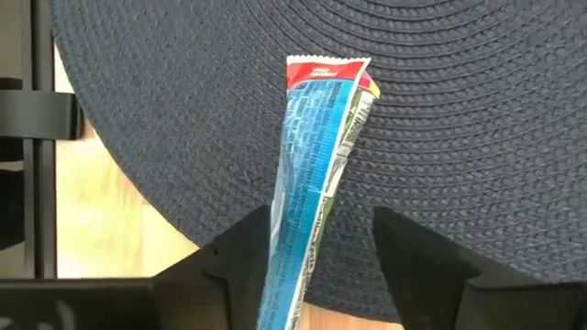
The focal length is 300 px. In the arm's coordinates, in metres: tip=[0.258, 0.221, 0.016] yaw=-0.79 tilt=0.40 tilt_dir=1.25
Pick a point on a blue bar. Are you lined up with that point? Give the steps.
Blue bar: at (307, 198)
Where the gripper would land: (323, 217)
Error right in the image ≈ -0.005 m
Error up in the image ≈ 0.008 m
Image right, in the arm's axes = (cos(yaw), sin(yaw)) = (cos(-0.79), sin(-0.79)) = (0.704, -0.710)
Image up, in the arm's axes = (-sin(yaw), cos(yaw)) = (0.710, 0.704)
Move = error right × image right + error up × image up = -0.005 × (0.704, -0.710) + 0.008 × (0.710, 0.704) = (0.002, 0.009) m
Target = tip + move = (0.258, 0.221) + (0.002, 0.009) = (0.260, 0.230) m
Length of the move = √(0.002² + 0.009²) = 0.009 m
Lined up (within 0.02 m)? 0.009 < 0.02, so yes
